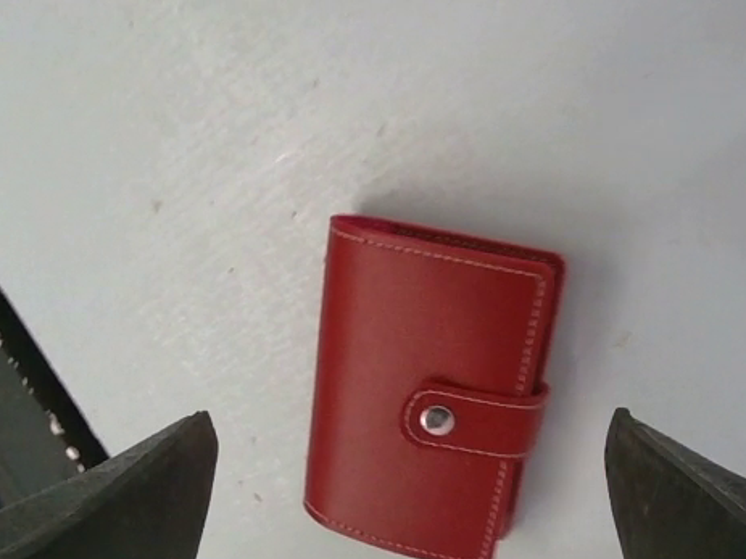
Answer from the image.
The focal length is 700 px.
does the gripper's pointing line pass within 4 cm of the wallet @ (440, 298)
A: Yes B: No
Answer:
A
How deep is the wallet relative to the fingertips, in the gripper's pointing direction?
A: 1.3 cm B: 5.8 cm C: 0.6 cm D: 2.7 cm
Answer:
B
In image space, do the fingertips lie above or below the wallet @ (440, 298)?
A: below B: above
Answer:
A
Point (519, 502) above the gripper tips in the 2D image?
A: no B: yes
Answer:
A
